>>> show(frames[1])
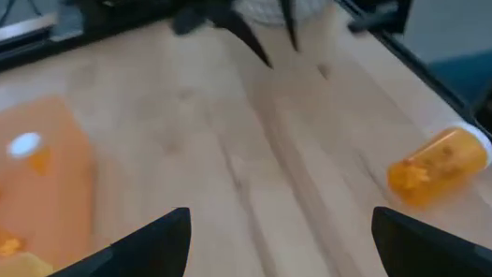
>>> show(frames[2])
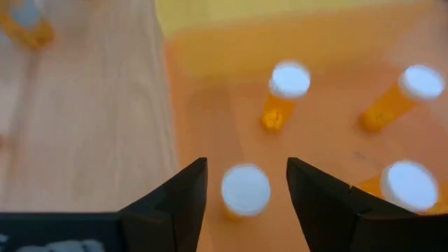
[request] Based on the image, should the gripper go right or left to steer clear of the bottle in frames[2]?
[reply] Left.
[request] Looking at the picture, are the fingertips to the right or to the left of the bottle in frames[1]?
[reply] Left.
